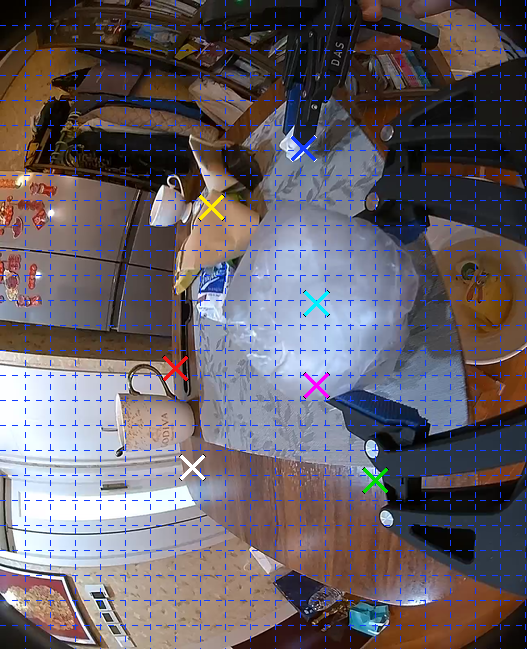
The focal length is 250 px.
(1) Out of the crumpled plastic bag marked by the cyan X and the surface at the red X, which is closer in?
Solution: crumpled plastic bag marked by the cyan X
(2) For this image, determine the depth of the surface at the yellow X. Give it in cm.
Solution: 24.1
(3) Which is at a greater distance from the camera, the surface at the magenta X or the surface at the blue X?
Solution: surface at the blue X
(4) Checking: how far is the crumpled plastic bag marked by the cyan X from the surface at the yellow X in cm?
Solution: 21.8
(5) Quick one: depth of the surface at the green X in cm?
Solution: 13.6
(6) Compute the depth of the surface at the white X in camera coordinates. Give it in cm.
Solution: 35.7
